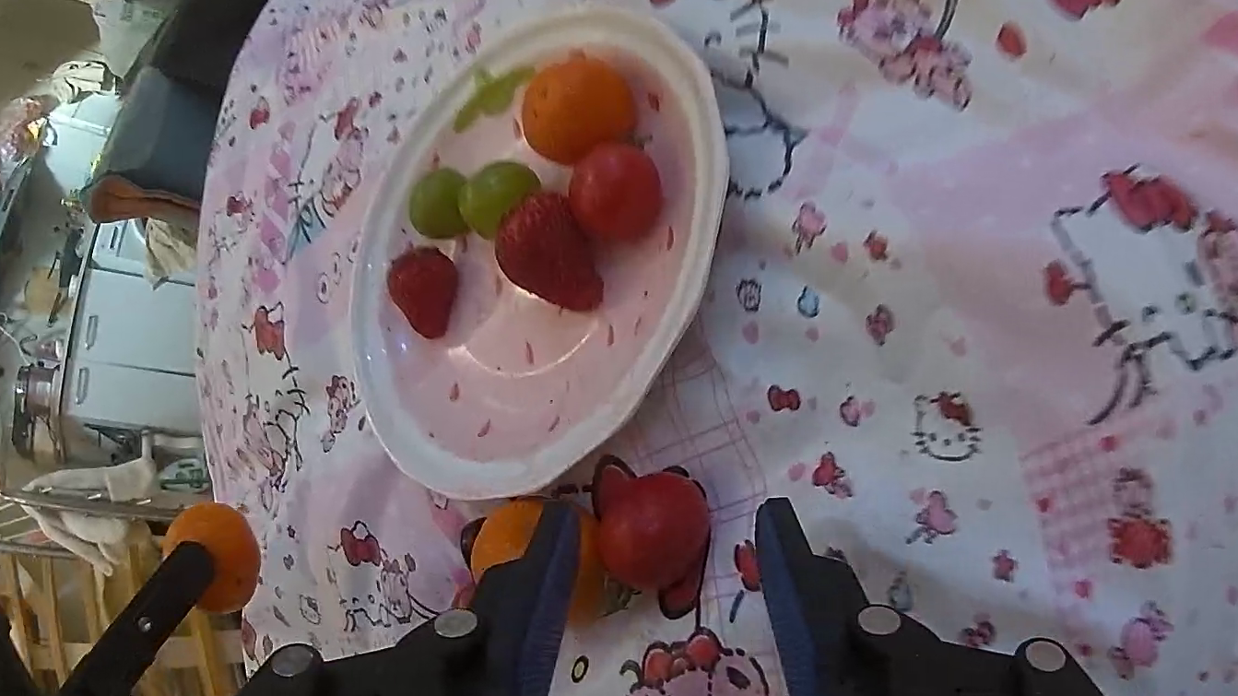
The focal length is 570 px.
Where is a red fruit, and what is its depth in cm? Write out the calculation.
Location: (544, 251)
Opposite edges: (518, 204), (572, 310)
Apparent size = √((572 − 518)² + (310 − 204)²) = 119 px
Real size ≈ 4.2 cm
Depth = focal length × real size / apparent size = 570 × 4.2 / 119 = 20.1 cm
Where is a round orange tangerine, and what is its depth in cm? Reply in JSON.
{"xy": [217, 525], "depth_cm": 15.5}
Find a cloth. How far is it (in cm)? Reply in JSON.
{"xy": [1061, 318], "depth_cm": 10.2}
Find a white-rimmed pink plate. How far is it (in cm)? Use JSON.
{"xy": [488, 409], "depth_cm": 21.5}
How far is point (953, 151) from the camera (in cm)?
12.9
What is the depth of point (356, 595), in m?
0.24
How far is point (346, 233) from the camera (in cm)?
27.7
